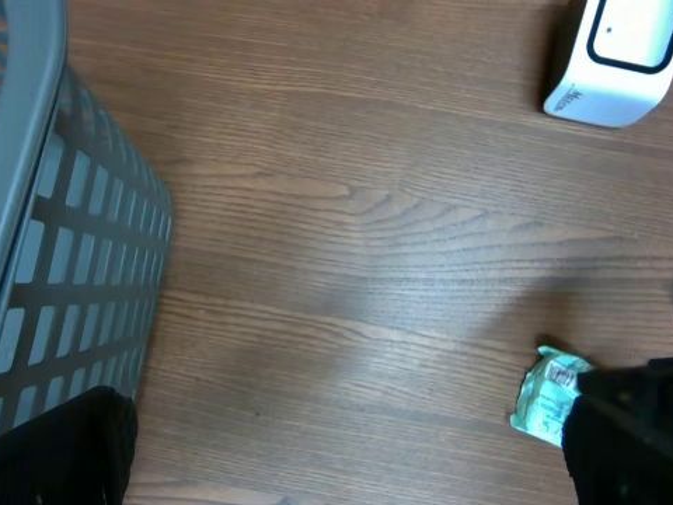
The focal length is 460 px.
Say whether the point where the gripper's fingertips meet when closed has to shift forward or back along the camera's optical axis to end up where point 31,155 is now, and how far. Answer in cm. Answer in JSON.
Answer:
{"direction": "forward", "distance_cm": 4.6}

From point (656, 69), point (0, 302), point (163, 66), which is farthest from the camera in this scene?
point (163, 66)

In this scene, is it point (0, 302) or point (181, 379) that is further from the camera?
point (181, 379)

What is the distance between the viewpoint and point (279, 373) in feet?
1.343

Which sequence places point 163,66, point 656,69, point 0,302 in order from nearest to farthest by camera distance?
point 0,302 < point 656,69 < point 163,66

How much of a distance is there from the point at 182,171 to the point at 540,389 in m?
0.378

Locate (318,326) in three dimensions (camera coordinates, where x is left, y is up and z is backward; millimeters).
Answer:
(16, -67, -414)

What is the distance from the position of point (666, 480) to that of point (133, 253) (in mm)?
298

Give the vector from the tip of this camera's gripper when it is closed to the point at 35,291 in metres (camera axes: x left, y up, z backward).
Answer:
(0.125, 0.018, -0.094)

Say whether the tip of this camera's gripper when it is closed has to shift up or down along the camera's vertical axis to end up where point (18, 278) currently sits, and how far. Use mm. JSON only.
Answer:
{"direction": "up", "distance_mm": 24}

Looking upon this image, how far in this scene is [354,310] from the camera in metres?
0.416

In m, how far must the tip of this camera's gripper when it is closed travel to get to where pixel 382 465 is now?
0.347

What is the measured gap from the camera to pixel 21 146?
5.47 inches

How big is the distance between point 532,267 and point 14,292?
394 millimetres

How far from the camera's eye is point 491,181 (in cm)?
43.0

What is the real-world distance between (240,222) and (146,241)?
0.111 m

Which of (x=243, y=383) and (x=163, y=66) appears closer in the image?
(x=243, y=383)

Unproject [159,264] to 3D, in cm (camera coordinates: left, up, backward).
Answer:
(14.3, -1.0, -37.1)

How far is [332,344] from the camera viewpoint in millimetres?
413

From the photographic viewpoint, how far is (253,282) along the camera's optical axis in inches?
16.42

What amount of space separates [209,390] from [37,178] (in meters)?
0.292

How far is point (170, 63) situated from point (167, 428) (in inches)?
13.29

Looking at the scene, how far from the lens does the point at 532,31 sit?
1.464 ft

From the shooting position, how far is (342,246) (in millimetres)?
422

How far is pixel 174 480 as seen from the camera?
39.9cm

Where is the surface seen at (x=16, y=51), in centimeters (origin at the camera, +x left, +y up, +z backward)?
(9.8, 6.2, -14.1)

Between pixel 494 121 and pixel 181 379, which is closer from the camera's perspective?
pixel 181 379
